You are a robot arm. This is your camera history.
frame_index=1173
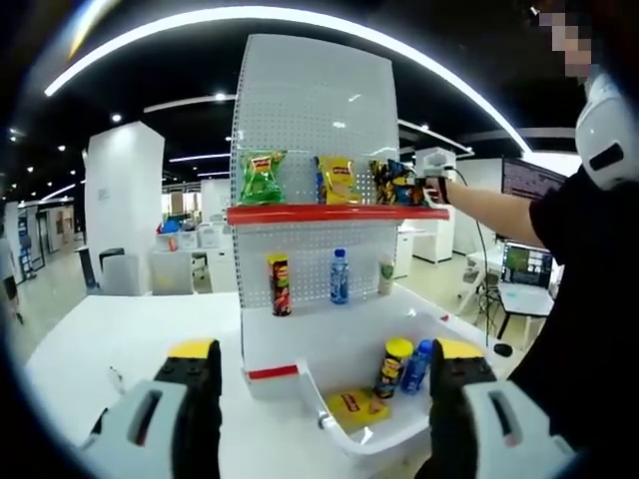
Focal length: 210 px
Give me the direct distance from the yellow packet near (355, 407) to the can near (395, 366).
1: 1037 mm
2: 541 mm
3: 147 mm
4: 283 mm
3
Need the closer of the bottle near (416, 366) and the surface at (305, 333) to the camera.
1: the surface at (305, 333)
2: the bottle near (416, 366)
2
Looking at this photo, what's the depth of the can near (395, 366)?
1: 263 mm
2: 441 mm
2
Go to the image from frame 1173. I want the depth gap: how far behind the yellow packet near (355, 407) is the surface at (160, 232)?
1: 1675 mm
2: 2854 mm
1
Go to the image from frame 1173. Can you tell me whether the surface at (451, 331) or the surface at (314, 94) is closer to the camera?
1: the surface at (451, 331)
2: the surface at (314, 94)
1
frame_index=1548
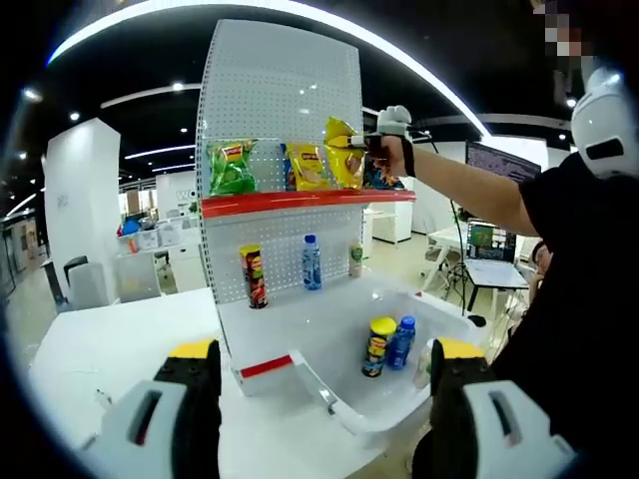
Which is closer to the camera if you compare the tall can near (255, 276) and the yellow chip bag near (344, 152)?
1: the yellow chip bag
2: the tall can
1
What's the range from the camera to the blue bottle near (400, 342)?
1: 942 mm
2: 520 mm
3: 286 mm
2
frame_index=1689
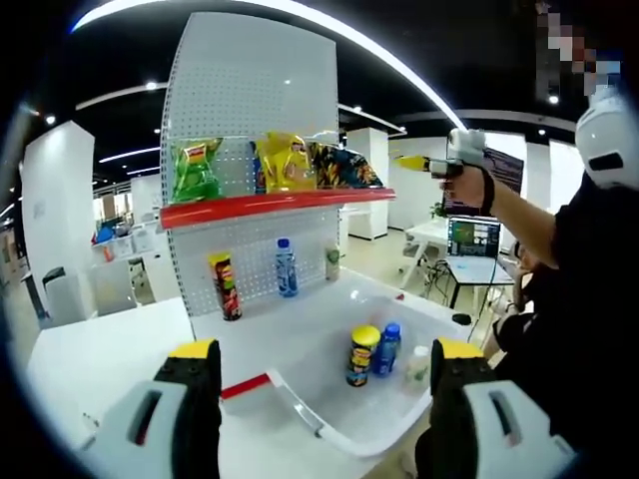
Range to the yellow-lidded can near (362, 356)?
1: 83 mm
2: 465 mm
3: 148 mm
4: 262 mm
2
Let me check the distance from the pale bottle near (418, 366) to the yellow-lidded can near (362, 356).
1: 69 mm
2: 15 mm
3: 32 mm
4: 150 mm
4
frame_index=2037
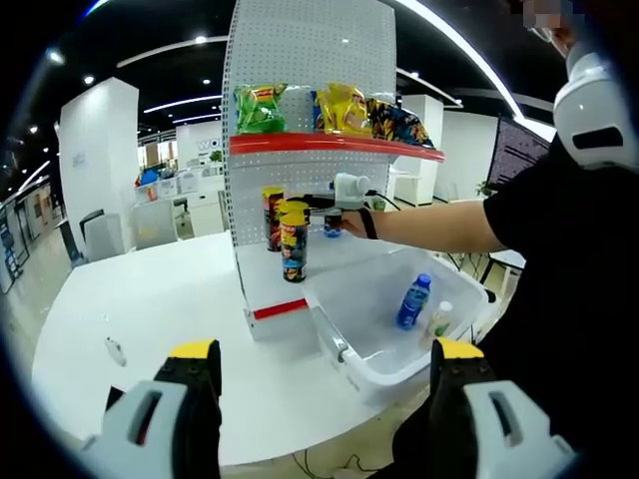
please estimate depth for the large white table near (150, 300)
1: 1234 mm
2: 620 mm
2
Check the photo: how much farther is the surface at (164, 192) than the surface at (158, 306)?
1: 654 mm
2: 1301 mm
2
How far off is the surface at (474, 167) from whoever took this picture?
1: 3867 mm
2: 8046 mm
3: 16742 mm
1
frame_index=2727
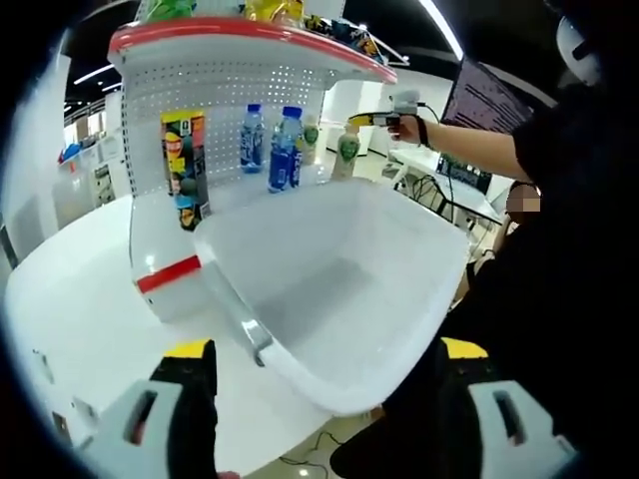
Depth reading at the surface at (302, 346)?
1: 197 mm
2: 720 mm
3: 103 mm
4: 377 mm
4
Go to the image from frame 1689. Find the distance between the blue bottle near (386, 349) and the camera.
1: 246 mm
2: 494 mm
2
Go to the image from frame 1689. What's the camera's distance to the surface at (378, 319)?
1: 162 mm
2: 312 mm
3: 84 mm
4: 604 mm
4
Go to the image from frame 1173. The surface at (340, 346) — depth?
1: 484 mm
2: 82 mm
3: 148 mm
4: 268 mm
1
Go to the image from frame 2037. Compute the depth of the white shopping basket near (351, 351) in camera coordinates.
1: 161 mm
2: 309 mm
2
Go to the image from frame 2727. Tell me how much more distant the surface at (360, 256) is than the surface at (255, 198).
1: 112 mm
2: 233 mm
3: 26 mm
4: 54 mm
1
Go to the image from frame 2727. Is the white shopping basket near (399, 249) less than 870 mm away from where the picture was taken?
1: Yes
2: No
1
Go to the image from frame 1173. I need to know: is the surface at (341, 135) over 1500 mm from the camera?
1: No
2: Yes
1
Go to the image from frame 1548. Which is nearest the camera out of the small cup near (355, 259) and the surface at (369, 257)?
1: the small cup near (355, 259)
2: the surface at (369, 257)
1
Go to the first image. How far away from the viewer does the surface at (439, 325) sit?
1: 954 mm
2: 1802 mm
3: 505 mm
3
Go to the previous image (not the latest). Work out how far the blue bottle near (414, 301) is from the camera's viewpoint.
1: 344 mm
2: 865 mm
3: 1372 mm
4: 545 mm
4
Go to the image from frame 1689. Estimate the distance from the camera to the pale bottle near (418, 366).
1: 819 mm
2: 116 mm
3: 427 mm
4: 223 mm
3
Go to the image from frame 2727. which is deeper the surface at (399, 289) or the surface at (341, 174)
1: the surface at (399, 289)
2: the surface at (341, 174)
2
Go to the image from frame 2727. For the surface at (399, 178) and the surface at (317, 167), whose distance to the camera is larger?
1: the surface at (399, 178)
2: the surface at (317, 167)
1
